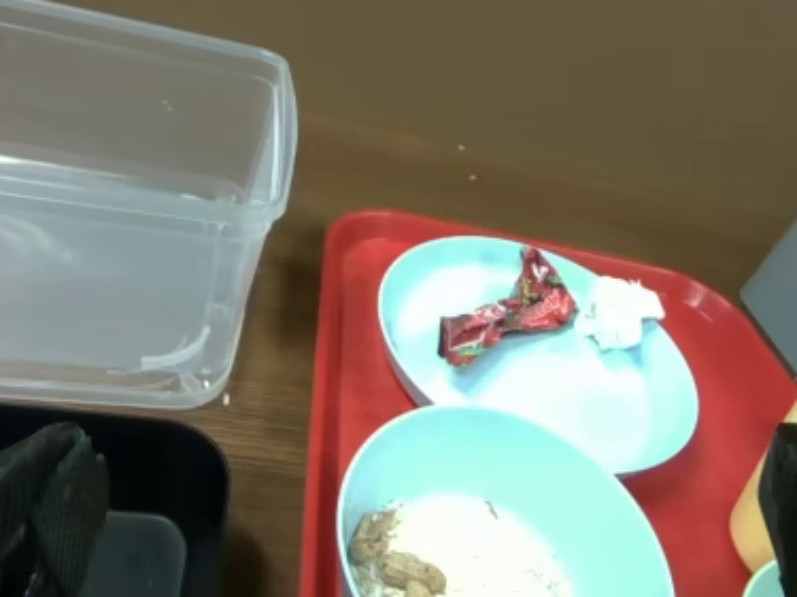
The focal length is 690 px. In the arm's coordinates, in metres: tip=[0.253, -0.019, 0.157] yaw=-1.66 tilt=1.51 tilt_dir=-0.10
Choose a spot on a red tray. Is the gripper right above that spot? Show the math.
Red tray: at (351, 362)
Going straight down, the gripper lands: below the image
Error right in the image ≈ 0.007 m
Error up in the image ≈ 0.204 m
Image right, in the arm's axes = (cos(yaw), sin(yaw)) = (cos(-1.66), sin(-1.66)) = (-0.089, -0.996)
Image up, in the arm's axes = (-sin(yaw), cos(yaw)) = (0.996, -0.089)
Move = error right × image right + error up × image up = 0.007 × (-0.089, -0.996) + 0.204 × (0.996, -0.089) = (0.203, -0.025) m
Target = tip + move = (0.253, -0.019) + (0.203, -0.025) = (0.456, -0.044) m
Distance to move = √(0.203² + (-0.025)²) = 0.205 m
Lined up (within 0.02 m)? 0.205 ≥ 0.02, so no
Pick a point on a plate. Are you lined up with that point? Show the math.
Plate: at (604, 404)
Going straight down, the gripper lands: below the image
Error right in the image ≈ 0.147 m
Error up in the image ≈ 0.213 m
Image right, in the arm's axes = (cos(yaw), sin(yaw)) = (cos(-1.66), sin(-1.66)) = (-0.089, -0.996)
Image up, in the arm's axes = (-sin(yaw), cos(yaw)) = (0.996, -0.089)
Move = error right × image right + error up × image up = 0.147 × (-0.089, -0.996) + 0.213 × (0.996, -0.089) = (0.199, -0.165) m
Target = tip + move = (0.253, -0.019) + (0.199, -0.165) = (0.452, -0.184) m
Distance to move = √(0.199² + (-0.165)²) = 0.259 m
Lined up (within 0.02 m)? 0.259 ≥ 0.02, so no
